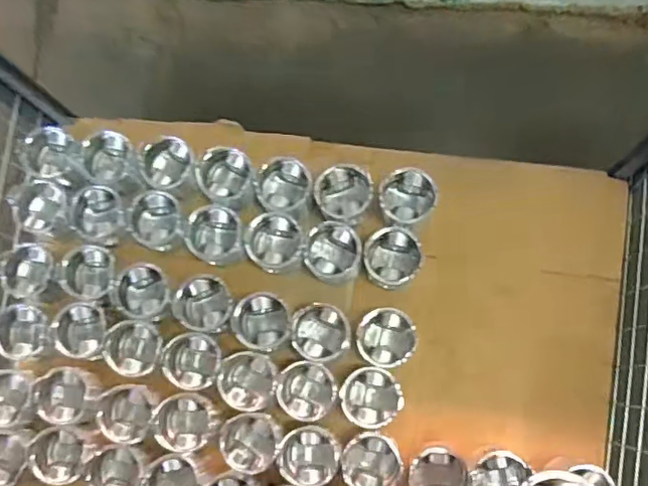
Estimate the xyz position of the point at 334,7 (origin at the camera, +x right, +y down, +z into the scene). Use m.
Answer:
(0.027, -0.499, 1.299)

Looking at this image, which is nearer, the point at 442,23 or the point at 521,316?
the point at 521,316

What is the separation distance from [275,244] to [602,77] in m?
0.79

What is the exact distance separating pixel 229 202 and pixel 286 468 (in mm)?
440

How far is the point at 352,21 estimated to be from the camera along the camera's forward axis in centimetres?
130.8

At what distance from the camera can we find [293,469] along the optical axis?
2.780ft

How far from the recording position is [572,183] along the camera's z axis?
98.1 centimetres

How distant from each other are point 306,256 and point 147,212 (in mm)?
284

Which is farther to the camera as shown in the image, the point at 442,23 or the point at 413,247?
the point at 442,23

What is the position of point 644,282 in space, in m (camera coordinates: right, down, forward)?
(0.484, 0.063, 0.827)

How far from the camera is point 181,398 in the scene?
0.88 metres

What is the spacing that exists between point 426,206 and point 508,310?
0.23 m

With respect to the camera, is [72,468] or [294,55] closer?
[72,468]

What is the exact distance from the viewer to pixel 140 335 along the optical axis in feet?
3.02

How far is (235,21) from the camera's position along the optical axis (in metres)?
1.34

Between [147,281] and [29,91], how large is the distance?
36.3 centimetres

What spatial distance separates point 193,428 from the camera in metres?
0.91

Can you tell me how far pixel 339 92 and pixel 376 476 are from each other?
910 mm

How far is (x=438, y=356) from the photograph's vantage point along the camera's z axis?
0.96 m

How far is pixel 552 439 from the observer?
2.870 ft

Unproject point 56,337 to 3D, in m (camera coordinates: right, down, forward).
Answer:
(-0.424, 0.157, 0.909)
